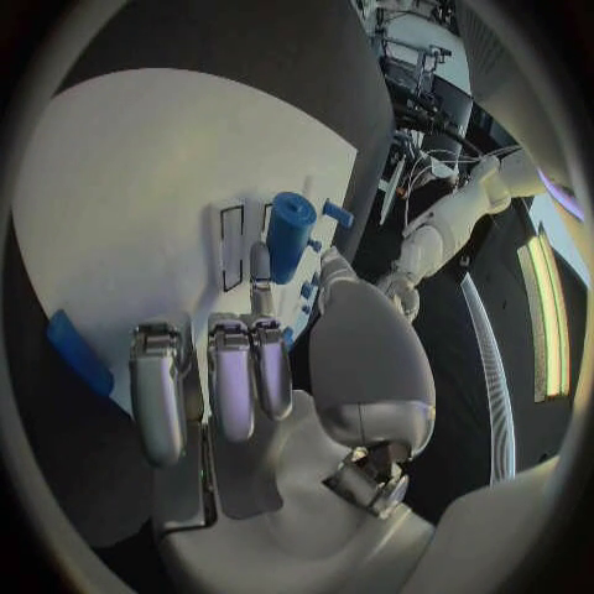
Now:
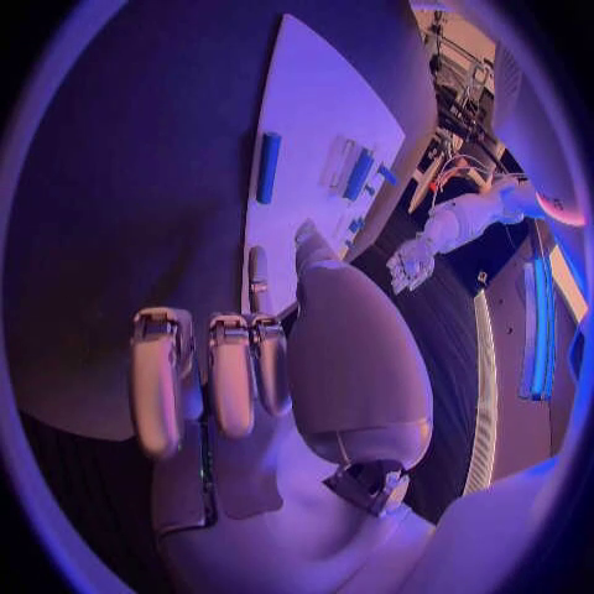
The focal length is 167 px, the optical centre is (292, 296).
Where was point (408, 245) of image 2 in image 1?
[386, 281]
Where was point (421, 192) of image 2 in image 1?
[389, 201]
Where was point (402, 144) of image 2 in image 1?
[354, 163]
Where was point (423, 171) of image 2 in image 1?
[388, 179]
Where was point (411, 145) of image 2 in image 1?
[367, 161]
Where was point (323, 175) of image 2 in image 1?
[211, 280]
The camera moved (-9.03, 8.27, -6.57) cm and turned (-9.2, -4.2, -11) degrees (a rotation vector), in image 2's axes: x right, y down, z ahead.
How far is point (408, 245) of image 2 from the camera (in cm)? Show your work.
In image 1: (386, 281)
Lens distortion: too large to triangulate
Depth by eye ≈ 40.6 cm
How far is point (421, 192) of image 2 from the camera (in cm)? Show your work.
In image 1: (389, 201)
Lens distortion: too large to triangulate
Depth by eye ≈ 125.7 cm
